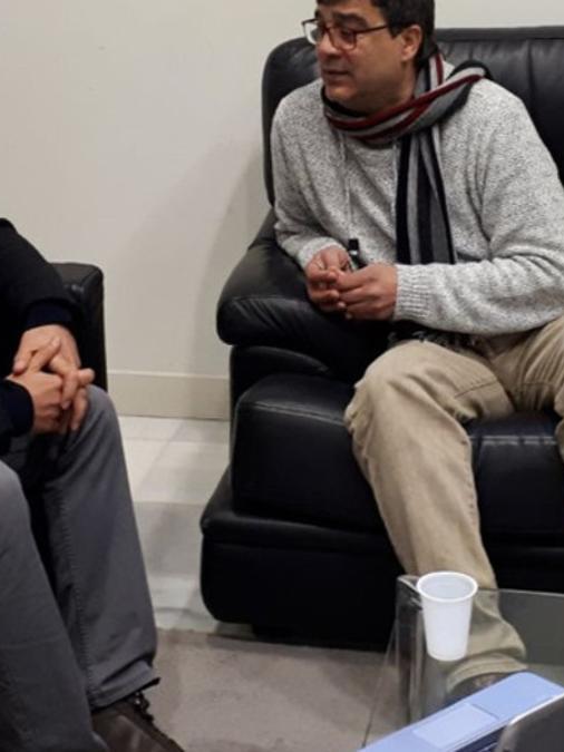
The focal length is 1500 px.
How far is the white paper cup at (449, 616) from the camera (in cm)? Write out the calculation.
Opposite edges: (446, 571), (446, 662)
Actual size ≈ 10.3 cm
Apparent size = 662 − 571 = 91 px
Depth = focal length × actual size / apparent size = 1500 × 10.3 / 91 = 169.8 cm
